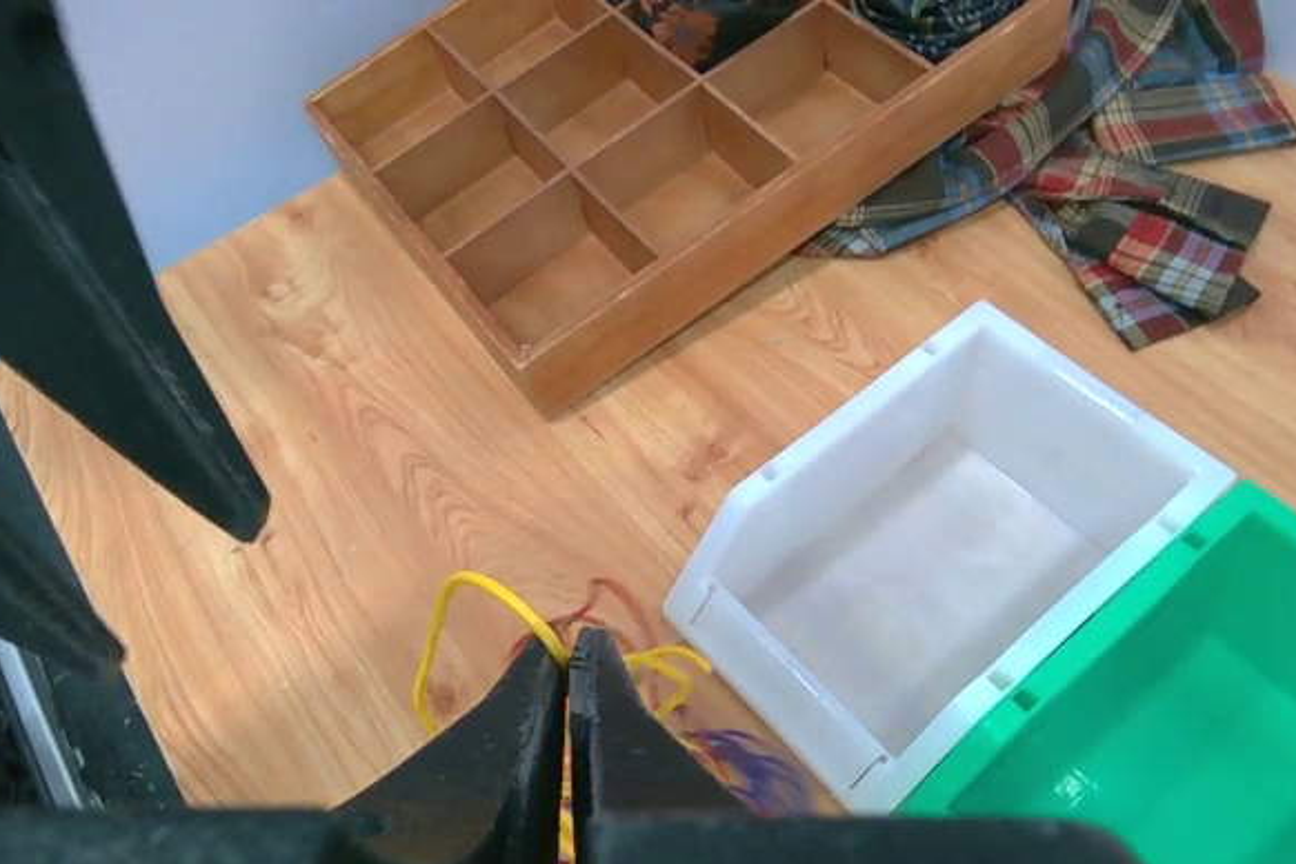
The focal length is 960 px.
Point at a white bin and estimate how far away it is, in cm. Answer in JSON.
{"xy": [914, 554], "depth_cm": 42.9}
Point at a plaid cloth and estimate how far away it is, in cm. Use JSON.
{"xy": [1154, 98], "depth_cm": 53.4}
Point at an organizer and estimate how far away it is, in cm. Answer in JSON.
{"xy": [1268, 720], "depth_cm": 37.5}
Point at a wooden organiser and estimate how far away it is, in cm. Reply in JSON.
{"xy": [592, 178], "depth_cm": 50.5}
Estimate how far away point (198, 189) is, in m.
0.593
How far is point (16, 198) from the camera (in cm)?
13.4
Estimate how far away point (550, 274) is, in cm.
52.7
